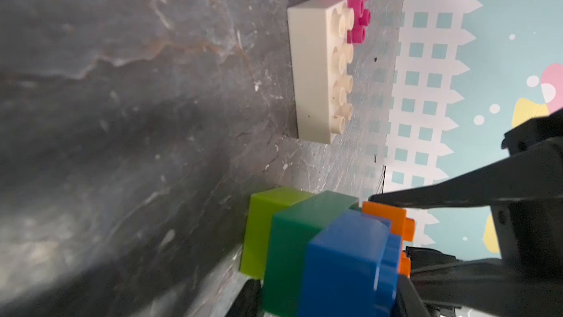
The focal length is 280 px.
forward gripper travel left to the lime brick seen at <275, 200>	3 centimetres
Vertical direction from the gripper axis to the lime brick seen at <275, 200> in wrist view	Up
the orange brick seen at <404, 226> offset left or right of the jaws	4 centimetres right
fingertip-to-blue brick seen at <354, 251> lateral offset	1 centimetre right
